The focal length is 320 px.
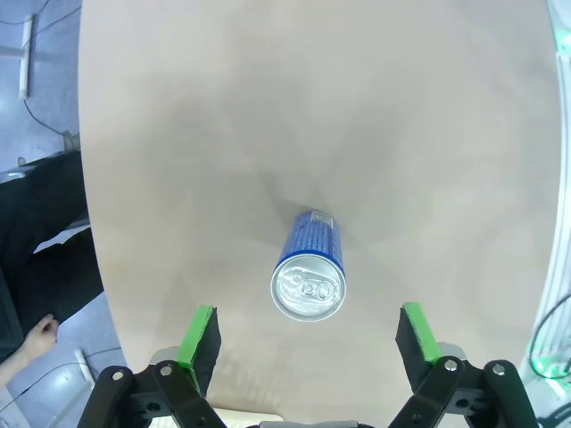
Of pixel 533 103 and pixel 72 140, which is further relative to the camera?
pixel 72 140

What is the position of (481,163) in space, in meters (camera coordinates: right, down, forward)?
(0.212, -0.061, 0.299)

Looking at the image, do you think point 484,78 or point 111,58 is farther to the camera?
point 111,58

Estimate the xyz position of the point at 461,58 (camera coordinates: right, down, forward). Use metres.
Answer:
(0.188, -0.171, 0.275)

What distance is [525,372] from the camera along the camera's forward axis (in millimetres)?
493

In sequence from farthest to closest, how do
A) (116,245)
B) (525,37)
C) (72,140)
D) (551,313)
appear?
1. (72,140)
2. (551,313)
3. (116,245)
4. (525,37)

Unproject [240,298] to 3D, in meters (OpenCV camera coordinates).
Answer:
(-0.051, 0.092, 0.371)

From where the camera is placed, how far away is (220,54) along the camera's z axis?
0.31m

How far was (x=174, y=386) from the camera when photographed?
0.278ft

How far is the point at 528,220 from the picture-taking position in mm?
305

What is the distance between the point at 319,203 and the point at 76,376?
2.22 meters

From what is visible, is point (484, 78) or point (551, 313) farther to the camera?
point (551, 313)

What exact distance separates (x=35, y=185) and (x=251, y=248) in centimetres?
58.8

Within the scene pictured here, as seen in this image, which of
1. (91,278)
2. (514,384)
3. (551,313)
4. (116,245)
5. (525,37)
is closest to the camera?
(514,384)

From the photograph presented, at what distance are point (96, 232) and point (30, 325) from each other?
0.44 metres

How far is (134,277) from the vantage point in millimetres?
385

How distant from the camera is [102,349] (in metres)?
1.57

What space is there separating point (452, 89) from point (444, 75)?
1.7cm

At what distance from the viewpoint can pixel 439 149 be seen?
303 millimetres

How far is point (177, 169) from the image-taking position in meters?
0.34

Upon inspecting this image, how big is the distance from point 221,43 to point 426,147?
0.24 m

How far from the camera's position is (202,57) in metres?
0.31

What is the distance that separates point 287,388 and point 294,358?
0.185 ft
